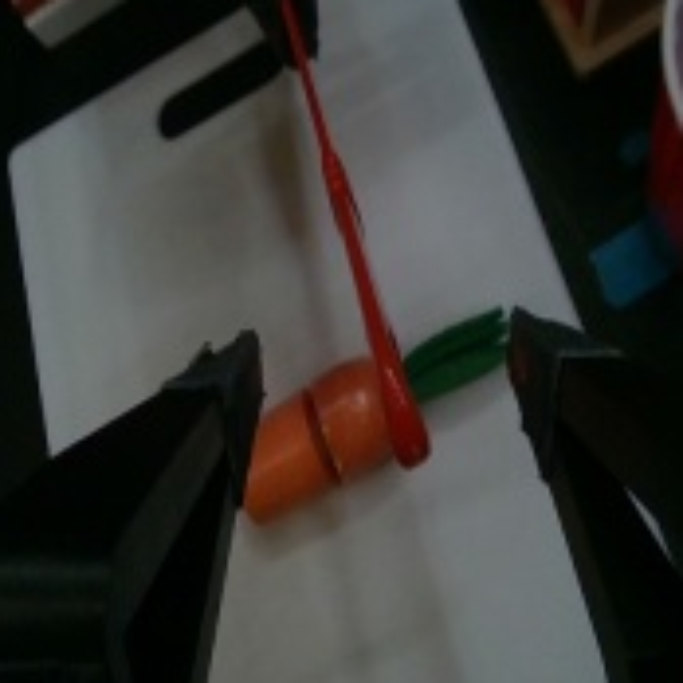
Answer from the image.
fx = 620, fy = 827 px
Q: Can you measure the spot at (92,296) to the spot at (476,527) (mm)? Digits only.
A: 233
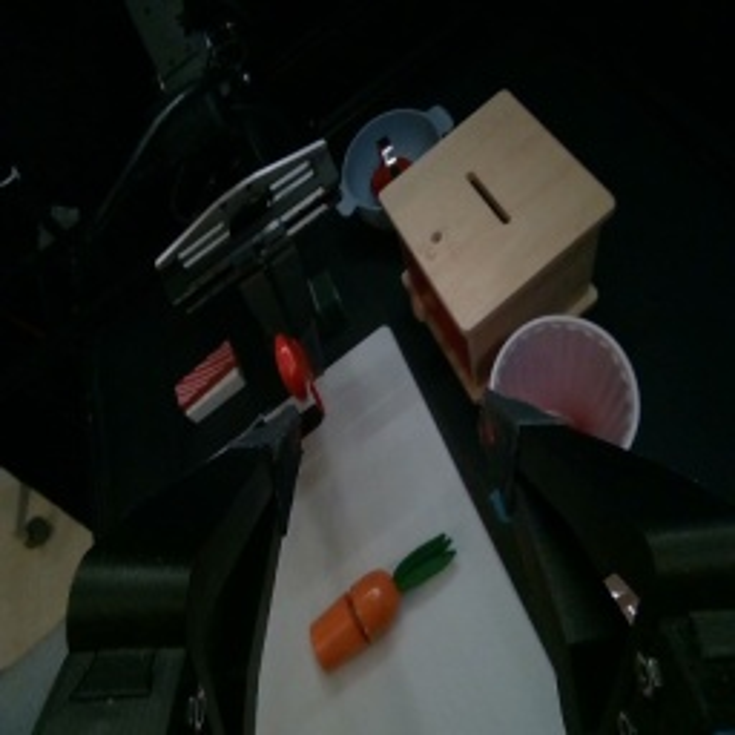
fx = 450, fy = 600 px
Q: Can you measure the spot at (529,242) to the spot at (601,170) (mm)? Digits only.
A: 208
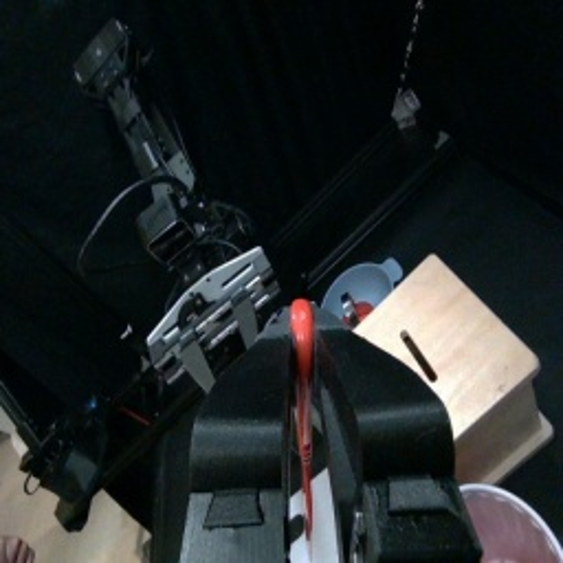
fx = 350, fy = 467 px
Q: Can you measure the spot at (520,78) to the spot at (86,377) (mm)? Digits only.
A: 947
